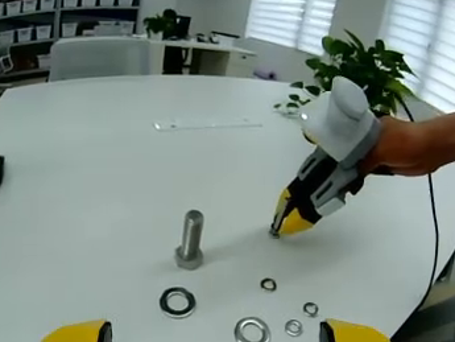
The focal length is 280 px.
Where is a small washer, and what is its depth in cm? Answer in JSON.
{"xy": [172, 292], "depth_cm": 28.0}
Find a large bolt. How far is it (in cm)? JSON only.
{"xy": [189, 256], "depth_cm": 30.5}
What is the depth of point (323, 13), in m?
2.56
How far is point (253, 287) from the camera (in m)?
0.30
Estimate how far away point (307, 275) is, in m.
0.33
